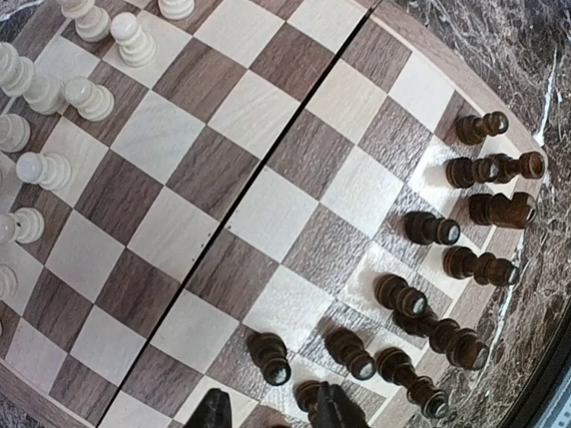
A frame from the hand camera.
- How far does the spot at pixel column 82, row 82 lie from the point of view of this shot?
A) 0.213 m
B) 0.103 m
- B)
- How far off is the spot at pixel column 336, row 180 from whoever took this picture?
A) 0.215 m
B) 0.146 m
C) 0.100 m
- B)
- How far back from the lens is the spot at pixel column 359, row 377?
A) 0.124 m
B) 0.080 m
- A)
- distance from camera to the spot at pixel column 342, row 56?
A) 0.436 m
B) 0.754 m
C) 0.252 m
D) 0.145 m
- D)
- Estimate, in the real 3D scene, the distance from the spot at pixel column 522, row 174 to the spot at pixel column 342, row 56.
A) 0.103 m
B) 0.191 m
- A)
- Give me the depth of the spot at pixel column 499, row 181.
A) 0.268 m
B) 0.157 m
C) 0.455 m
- B)
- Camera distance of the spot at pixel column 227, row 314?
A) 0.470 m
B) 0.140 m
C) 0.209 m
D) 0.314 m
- B)
